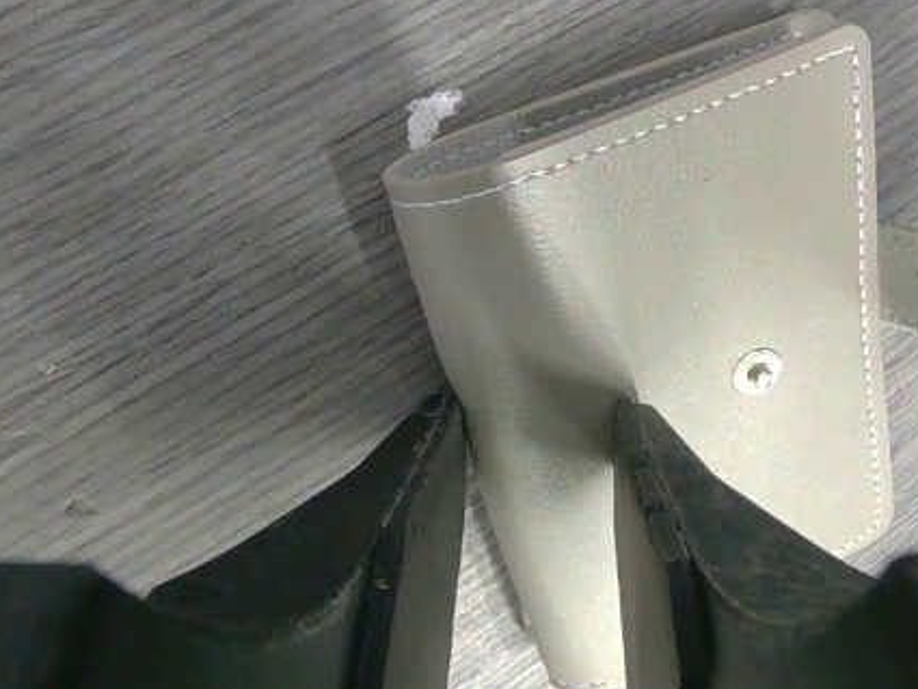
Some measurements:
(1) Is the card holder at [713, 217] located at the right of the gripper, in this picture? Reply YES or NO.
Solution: YES
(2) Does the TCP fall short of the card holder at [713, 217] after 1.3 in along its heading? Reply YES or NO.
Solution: NO
